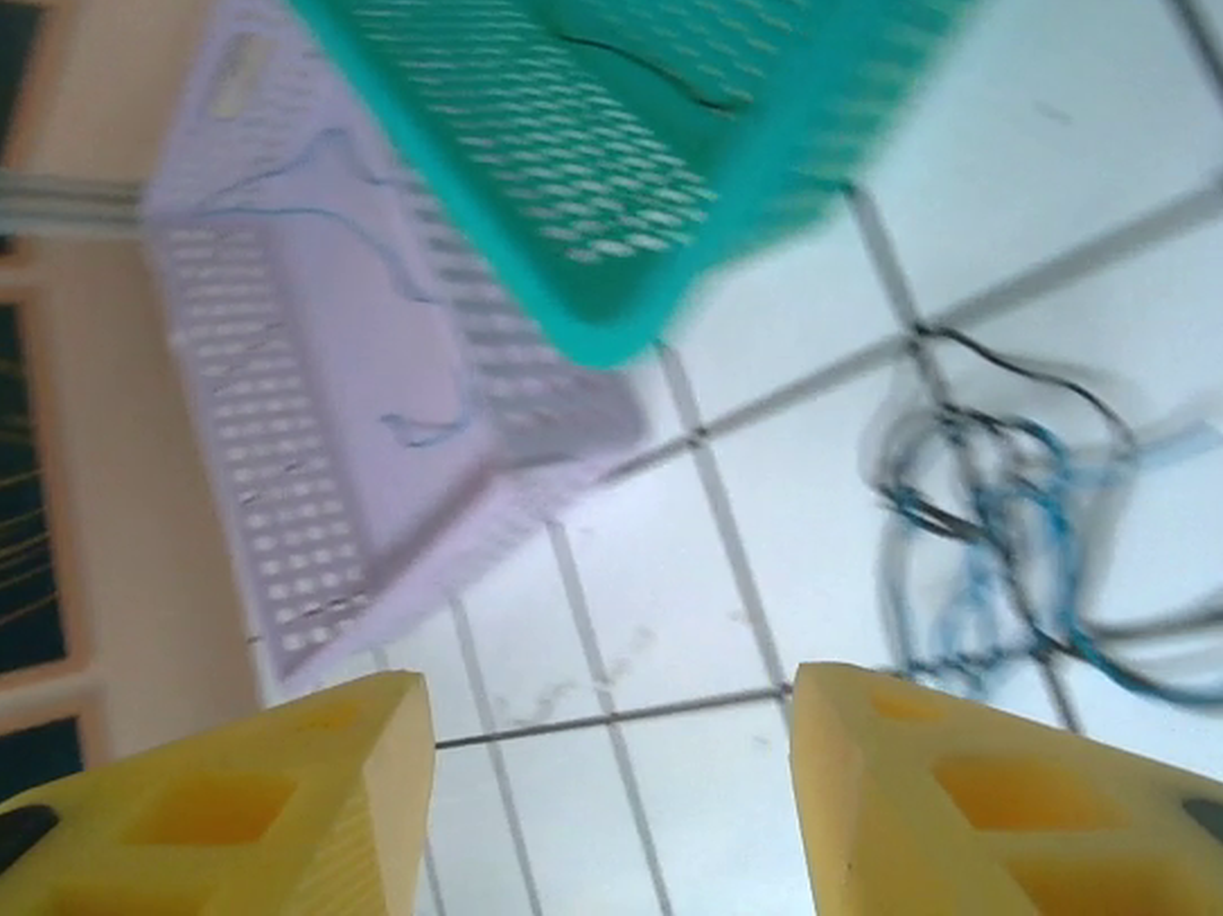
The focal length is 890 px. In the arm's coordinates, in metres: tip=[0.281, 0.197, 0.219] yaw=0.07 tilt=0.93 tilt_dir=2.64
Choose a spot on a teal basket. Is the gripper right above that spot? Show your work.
Teal basket: pixel (639, 46)
Going straight down, the gripper lands at: (1202, 496)
Gap right in the picture ≈ -0.187 m
Gap up in the picture ≈ 0.165 m
Picture right, in the arm's axes = (cos(yaw), sin(yaw)) = (cos(0.07), sin(0.07)) = (0.998, 0.070)
Picture up, in the arm's axes = (-sin(yaw), cos(yaw)) = (-0.070, 0.998)
Move = gap right × picture right + gap up × picture up = -0.187 × (0.998, 0.070) + 0.165 × (-0.070, 0.998) = (-0.198, 0.152) m
New position = tip + move = (0.281, 0.197) + (-0.198, 0.152) = (0.083, 0.349) m
Length of the move = √((-0.198)² + 0.152²) = 0.250 m
Lined up (within 0.02 m)? 0.250 ≥ 0.02, so no
